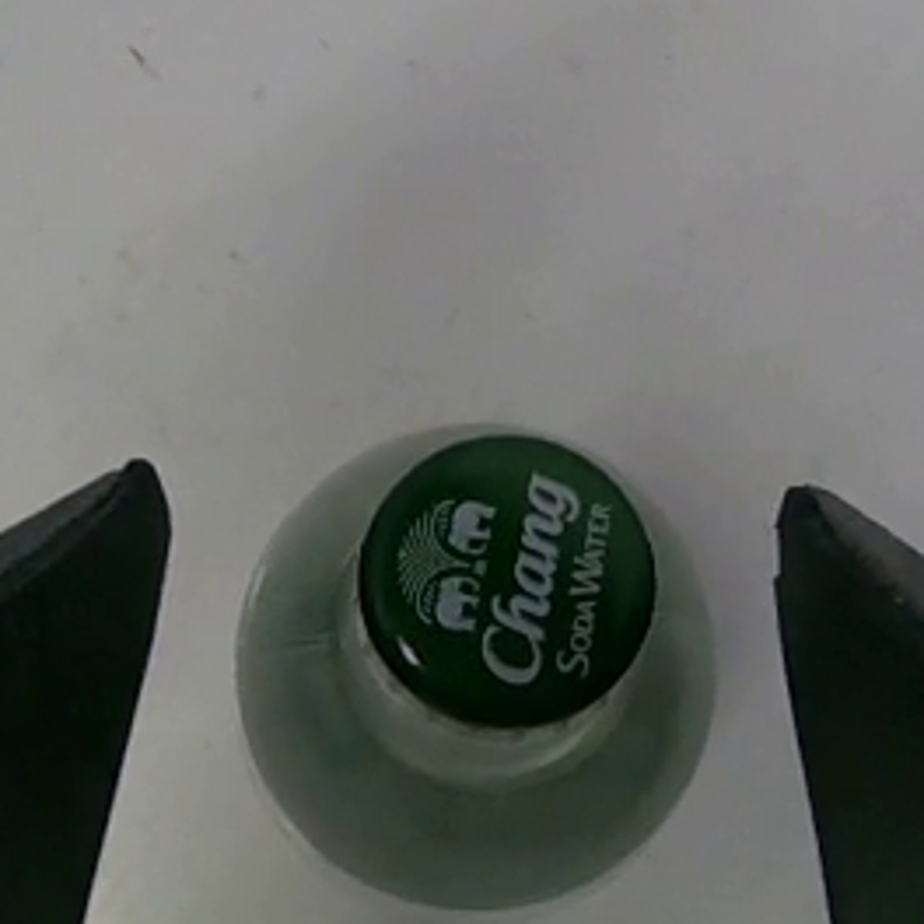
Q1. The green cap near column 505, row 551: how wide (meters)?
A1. Close to 0.026 meters.

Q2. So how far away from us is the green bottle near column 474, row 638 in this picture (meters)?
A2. Somewhere near 0.118 meters.

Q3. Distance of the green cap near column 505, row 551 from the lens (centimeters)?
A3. Somewhere near 12.1 centimeters.

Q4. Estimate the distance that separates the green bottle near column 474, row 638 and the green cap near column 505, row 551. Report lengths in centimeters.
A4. Roughly 0.8 centimeters in a straight line.

